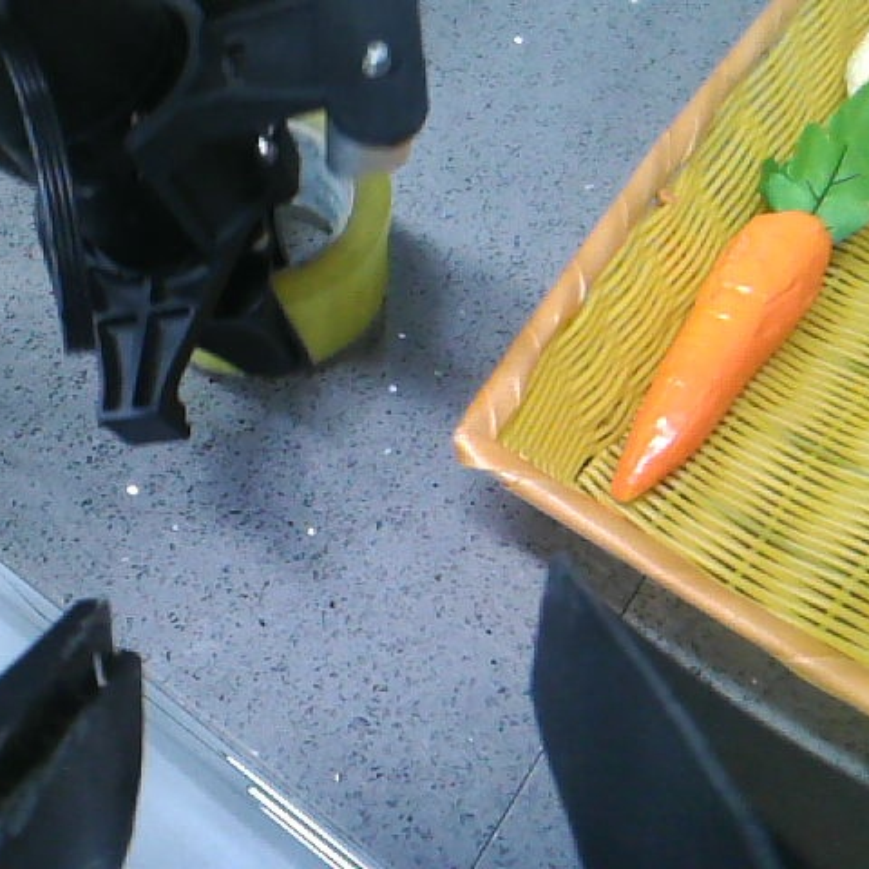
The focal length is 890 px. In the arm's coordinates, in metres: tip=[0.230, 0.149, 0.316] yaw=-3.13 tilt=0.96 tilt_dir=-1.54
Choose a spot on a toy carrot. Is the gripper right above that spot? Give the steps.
Toy carrot: at (763, 285)
Spot straight below the gripper: below the picture
Error right in the picture ≈ 0.160 m
Error up in the picture ≈ 0.188 m
Picture right, in the arm's axes = (cos(yaw), sin(yaw)) = (cos(-3.13), sin(-3.13)) = (-1.000, -0.012)
Picture up, in the arm's axes = (-sin(yaw), cos(yaw)) = (0.012, -1.000)
Move = error right × picture right + error up × picture up = 0.160 × (-1.000, -0.012) + 0.188 × (0.012, -1.000) = (-0.158, -0.190) m
Goal = tip + move = (0.230, 0.149) + (-0.158, -0.190) = (0.072, -0.041) m
Distance to move = √((-0.158)² + (-0.190)²) = 0.247 m
Lined up (within 0.02 m)? 0.247 ≥ 0.02, so no
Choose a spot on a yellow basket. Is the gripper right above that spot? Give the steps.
Yellow basket: at (772, 533)
Spot straight below the gripper: below the picture
Error right in the picture ≈ 0.153 m
Error up in the picture ≈ 0.104 m
Picture right, in the arm's axes = (cos(yaw), sin(yaw)) = (cos(-3.13), sin(-3.13)) = (-1.000, -0.012)
Picture up, in the arm's axes = (-sin(yaw), cos(yaw)) = (0.012, -1.000)
Move = error right × picture right + error up × picture up = 0.153 × (-1.000, -0.012) + 0.104 × (0.012, -1.000) = (-0.152, -0.106) m
Goal = tip + move = (0.230, 0.149) + (-0.152, -0.106) = (0.078, 0.043) m
Distance to move = √((-0.152)² + (-0.106)²) = 0.185 m
Lined up (within 0.02 m)? 0.185 ≥ 0.02, so no
